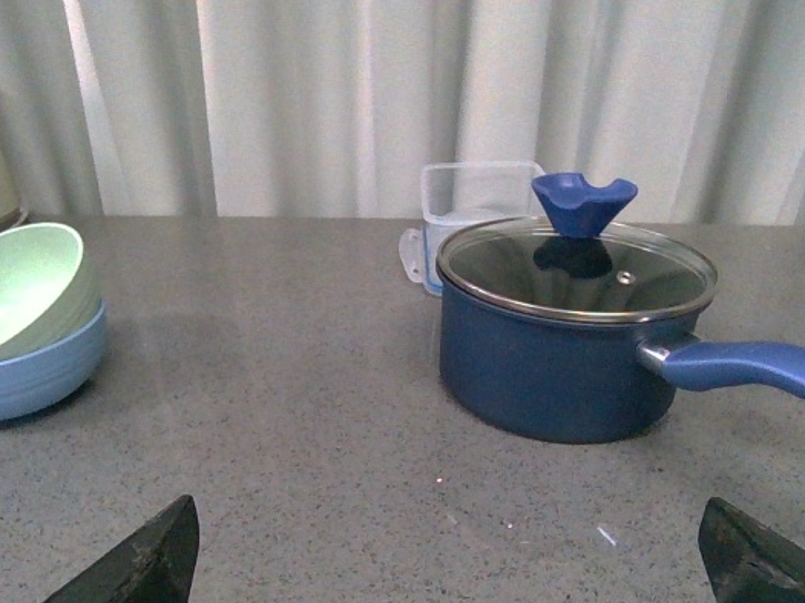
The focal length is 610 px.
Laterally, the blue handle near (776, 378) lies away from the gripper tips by 16.0 centimetres right.
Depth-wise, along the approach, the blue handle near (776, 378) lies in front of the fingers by 15.1 centimetres.
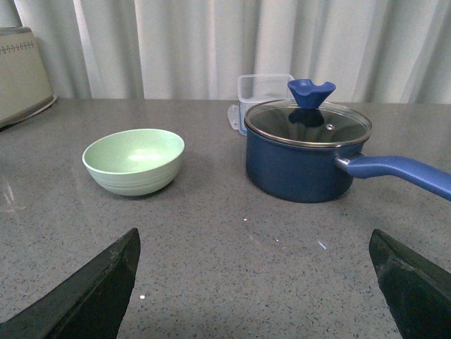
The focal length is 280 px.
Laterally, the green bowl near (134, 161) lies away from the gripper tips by 14.8 centimetres left.
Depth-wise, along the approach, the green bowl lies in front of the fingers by 30.3 centimetres.
